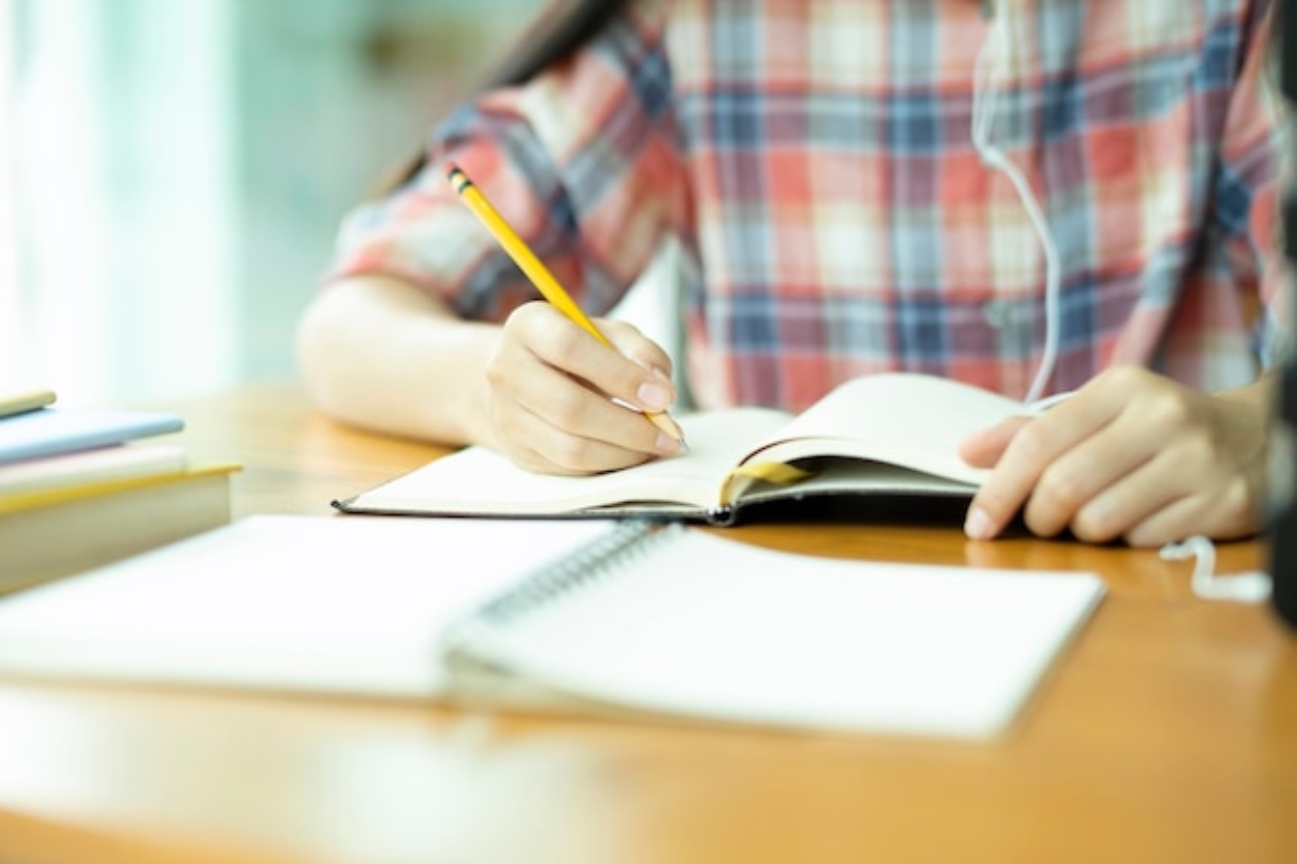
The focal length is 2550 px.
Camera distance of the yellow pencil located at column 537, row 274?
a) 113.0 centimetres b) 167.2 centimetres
a)
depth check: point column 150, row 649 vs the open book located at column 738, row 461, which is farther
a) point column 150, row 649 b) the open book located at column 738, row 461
b)
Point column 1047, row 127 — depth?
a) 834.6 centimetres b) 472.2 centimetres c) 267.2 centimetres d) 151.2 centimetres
d)
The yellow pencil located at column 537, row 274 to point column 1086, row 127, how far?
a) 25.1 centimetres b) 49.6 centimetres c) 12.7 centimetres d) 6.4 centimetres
b)
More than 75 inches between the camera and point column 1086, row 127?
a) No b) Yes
a)
